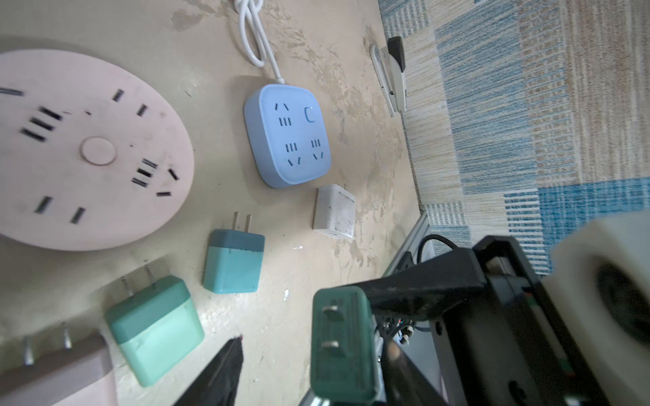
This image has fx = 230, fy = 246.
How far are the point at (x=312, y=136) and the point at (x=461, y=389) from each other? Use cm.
Roughly 22.8 cm.
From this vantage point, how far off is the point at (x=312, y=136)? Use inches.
Its depth is about 10.3 in.
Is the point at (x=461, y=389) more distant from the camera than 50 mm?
yes
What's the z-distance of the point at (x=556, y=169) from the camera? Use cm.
Roughly 49.6 cm from the viewpoint.
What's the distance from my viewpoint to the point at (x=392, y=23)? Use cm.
60.1 cm or so.
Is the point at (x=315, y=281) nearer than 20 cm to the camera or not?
no
